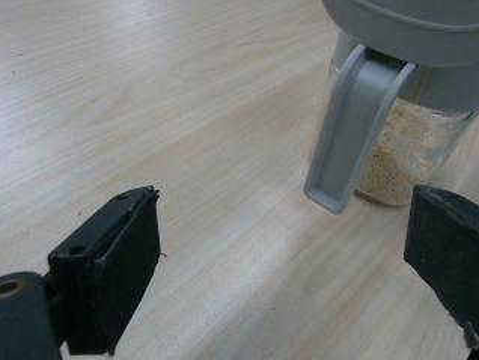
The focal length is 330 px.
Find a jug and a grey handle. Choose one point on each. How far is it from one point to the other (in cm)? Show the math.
Jug: at (427, 53), depth: about 10.7 cm
Grey handle: at (374, 74), depth: about 12.0 cm
Gap across the image: about 1.3 cm
Depth gap = 12.0 - 10.7 = 1.3 cm
Distance = sqrt(gap across the image^2 + depth gap^2) = sqrt(1.3^2 + 1.3^2) = 1.8 cm
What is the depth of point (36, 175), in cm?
18.1
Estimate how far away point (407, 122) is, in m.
0.149
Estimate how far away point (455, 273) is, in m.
0.078
